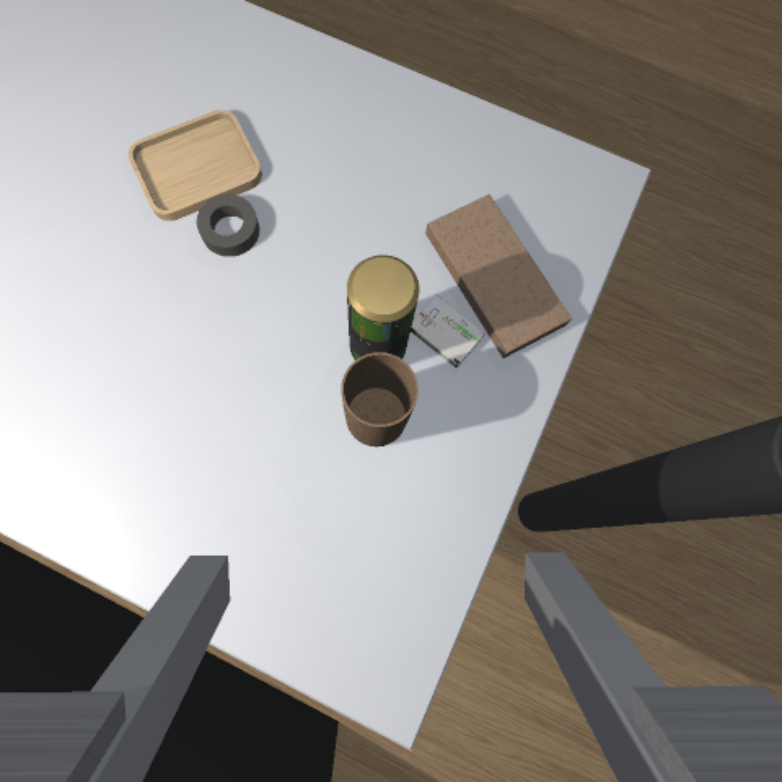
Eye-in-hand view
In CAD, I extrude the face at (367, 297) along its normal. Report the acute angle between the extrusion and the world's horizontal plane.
About 89°.

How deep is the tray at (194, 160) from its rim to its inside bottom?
About 0.008 meters.

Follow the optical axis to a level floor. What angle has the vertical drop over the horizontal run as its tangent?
About 75°.

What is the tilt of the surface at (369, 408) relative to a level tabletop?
About 0°.

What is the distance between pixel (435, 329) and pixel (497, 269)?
About 0.083 meters.

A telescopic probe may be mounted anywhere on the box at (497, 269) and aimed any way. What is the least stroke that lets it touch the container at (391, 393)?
About 0.103 meters.

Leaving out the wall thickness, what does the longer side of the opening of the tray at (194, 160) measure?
About 0.106 meters.

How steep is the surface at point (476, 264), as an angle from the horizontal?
About 0°.

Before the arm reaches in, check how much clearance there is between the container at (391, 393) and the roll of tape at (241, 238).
About 0.179 meters.

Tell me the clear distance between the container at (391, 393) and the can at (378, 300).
About 0.012 meters.

